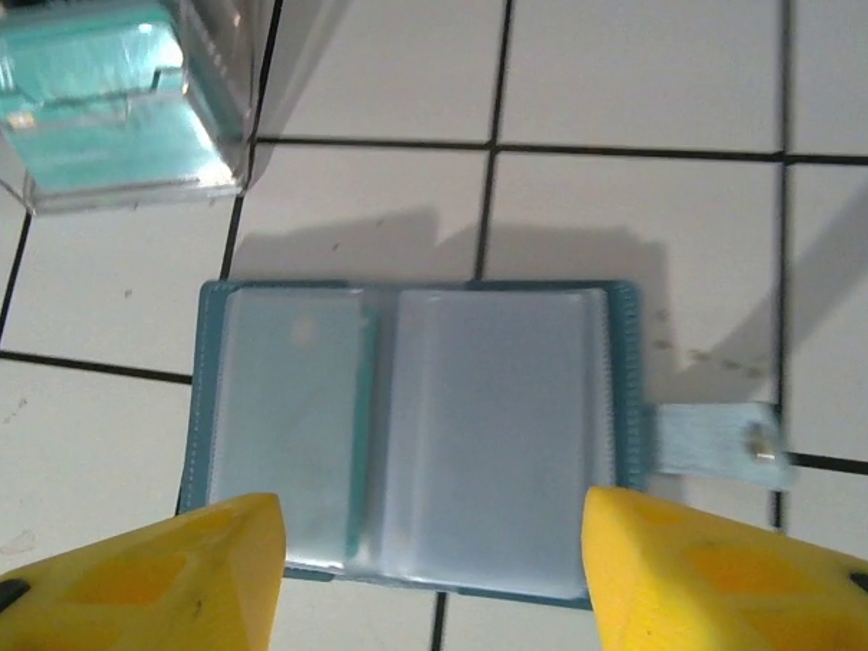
Operator: How far is the open card holder located at 418,428 in front of your fingers, counting only the gripper's forward direction in millimeters? Leave out the unit.
Robot: 85
Operator: How far left or right should I steer the arm to line up with the open card holder located at 418,428 in millimeters? Leave out the unit. Use signs: + is right.
Robot: -2
